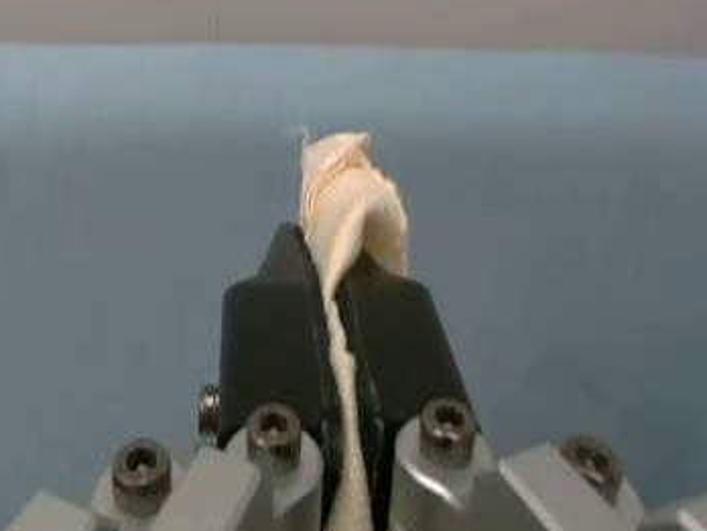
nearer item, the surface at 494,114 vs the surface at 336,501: The surface at 336,501.
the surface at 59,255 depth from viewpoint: 0.42 m.
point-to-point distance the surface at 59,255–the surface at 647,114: 0.49 m.
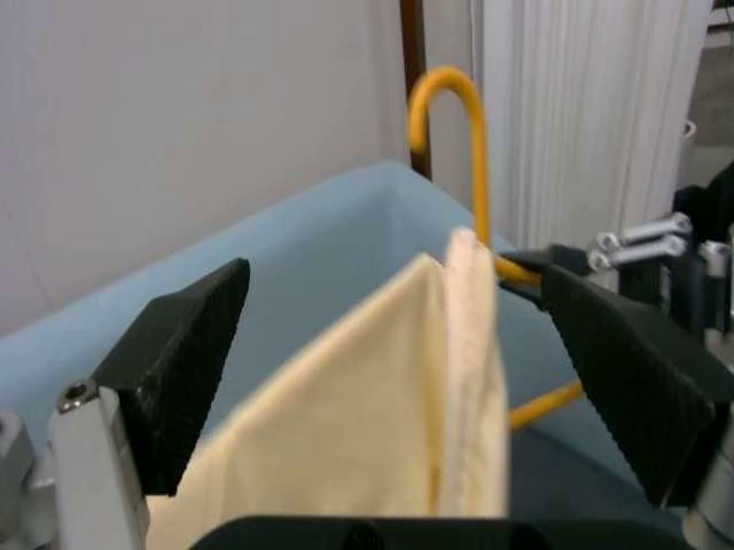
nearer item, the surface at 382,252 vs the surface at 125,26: The surface at 125,26.
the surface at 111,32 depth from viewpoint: 0.52 m.
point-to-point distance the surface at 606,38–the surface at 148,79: 0.94 m.
